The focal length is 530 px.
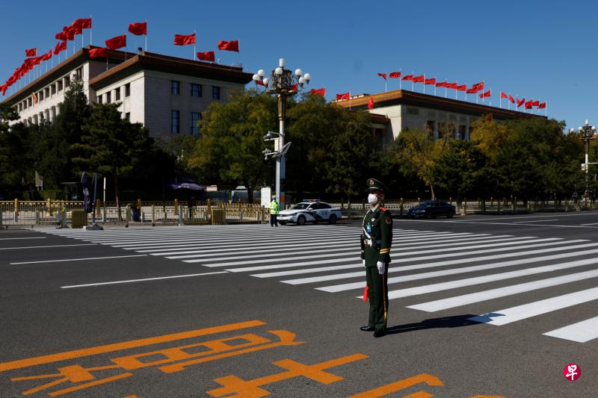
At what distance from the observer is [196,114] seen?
7056cm

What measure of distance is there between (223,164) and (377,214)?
114ft

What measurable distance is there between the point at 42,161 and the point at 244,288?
48311mm

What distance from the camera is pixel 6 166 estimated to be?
53.8 m

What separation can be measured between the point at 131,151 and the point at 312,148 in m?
14.7

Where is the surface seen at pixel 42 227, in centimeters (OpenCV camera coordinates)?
(-1286, 143, 2655)

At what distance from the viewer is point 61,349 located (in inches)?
220

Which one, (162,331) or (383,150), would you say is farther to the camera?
(383,150)

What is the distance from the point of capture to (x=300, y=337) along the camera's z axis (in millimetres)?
6152

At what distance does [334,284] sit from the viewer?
967 cm

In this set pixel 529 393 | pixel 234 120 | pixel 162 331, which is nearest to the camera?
pixel 529 393

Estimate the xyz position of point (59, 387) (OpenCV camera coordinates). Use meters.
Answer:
(-2.07, 1.62, 4.55)

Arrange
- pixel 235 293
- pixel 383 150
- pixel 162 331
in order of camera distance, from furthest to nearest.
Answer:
1. pixel 383 150
2. pixel 235 293
3. pixel 162 331

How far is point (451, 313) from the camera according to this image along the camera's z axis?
743cm

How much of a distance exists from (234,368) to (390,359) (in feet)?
5.18

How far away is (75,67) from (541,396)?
275 ft

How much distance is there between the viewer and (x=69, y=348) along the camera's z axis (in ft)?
18.5

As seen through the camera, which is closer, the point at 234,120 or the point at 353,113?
the point at 234,120

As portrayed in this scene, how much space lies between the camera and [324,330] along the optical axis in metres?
6.46

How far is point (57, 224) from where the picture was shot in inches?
1035

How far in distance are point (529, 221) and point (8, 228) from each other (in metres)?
29.8

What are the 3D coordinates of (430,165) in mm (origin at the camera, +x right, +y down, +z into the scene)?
(13167, -3376, 53031)

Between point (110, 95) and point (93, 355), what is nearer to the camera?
point (93, 355)
